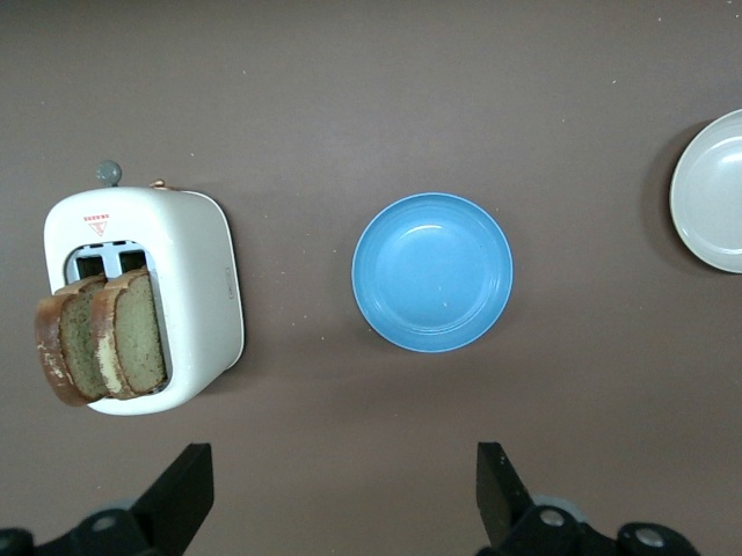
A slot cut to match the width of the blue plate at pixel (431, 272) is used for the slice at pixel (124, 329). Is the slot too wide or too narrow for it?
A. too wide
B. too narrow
A

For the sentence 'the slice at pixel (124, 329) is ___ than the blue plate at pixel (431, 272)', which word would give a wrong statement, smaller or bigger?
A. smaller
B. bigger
B

